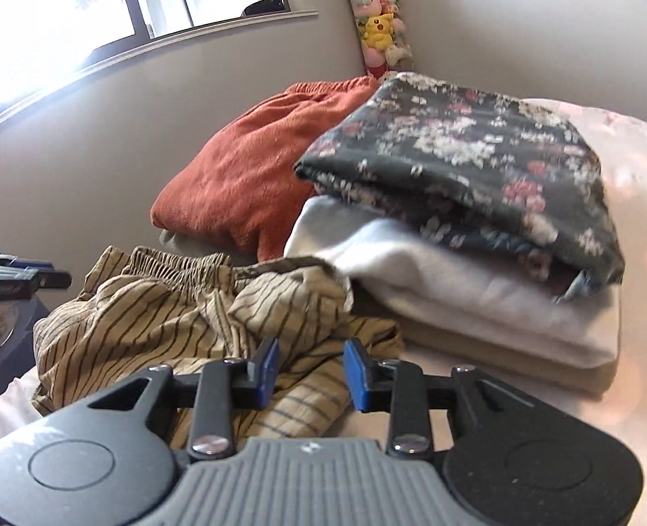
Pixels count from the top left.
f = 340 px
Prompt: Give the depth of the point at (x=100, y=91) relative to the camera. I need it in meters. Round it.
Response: 0.86 m

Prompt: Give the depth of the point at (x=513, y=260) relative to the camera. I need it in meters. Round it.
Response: 0.17 m

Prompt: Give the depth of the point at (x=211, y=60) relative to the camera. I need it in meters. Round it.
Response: 1.12 m

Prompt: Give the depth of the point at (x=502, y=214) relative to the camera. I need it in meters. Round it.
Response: 0.15 m

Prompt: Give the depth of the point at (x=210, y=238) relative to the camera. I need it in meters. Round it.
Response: 0.32 m

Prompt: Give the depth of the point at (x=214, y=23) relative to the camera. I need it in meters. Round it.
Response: 1.08 m

